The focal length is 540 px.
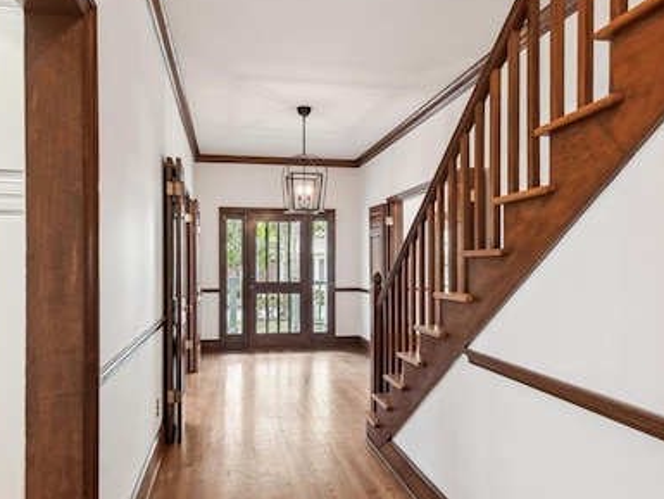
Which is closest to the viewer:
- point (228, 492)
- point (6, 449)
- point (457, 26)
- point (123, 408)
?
point (6, 449)

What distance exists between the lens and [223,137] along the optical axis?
250 inches

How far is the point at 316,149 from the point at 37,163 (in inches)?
221

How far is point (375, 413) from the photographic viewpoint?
3.57m

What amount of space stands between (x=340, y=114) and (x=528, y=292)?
12.9 feet

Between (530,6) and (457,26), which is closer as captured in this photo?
(530,6)

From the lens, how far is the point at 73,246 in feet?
5.18

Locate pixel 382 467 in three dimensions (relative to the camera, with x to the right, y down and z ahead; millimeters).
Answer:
(294, 1298, 3213)

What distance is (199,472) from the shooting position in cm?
310

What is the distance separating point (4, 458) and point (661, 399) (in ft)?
6.74

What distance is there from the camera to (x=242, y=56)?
12.8 ft

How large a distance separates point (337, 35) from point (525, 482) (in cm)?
284

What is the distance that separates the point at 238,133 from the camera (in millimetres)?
6169

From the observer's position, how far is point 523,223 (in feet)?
6.18

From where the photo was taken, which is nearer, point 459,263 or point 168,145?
point 459,263

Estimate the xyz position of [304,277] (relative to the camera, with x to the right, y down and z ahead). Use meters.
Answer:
(-0.40, 0.39, 7.54)

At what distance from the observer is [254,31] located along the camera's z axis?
349cm

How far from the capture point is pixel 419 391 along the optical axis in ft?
9.11

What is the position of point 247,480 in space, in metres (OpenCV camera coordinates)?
(-0.48, 1.30, 2.99)

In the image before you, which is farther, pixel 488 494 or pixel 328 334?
pixel 328 334

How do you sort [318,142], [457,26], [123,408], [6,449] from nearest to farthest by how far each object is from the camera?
1. [6,449]
2. [123,408]
3. [457,26]
4. [318,142]

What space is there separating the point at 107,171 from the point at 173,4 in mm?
1666

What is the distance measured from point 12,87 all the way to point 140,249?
95 cm
